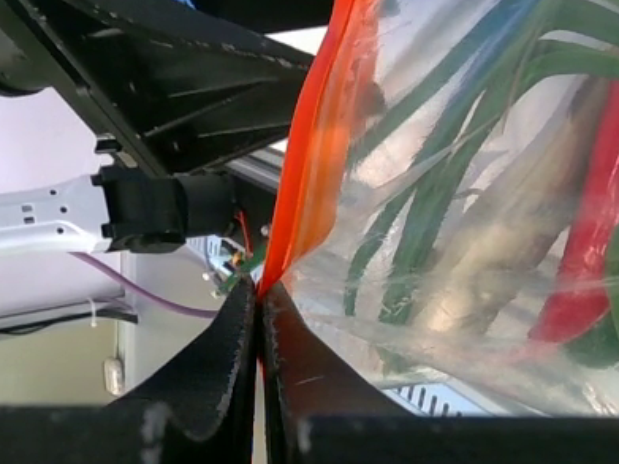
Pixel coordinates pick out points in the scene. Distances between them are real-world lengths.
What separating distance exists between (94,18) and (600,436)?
165 millimetres

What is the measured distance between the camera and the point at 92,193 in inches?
21.11

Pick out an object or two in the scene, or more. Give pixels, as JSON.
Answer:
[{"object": "zipper", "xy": [320, 135]}, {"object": "food", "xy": [610, 214]}]

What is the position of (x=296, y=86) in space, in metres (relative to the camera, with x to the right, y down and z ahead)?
(-0.004, -0.047, 0.194)

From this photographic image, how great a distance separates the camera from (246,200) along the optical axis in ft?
2.075

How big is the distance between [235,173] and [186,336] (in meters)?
0.282

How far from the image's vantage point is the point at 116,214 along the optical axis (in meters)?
0.548

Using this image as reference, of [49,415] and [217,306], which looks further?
[217,306]

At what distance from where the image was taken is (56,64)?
0.601ft

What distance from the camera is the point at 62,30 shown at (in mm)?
170

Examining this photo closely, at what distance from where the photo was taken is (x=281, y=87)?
0.642 feet

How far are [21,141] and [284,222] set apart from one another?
0.744 m

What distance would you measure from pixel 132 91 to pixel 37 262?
767 mm

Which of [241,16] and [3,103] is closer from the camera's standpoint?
[241,16]

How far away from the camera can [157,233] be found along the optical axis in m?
0.564

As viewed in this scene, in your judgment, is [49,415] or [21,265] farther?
[21,265]

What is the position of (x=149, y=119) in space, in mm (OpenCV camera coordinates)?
(-53, -39, 203)

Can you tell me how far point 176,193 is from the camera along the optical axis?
58.3 centimetres
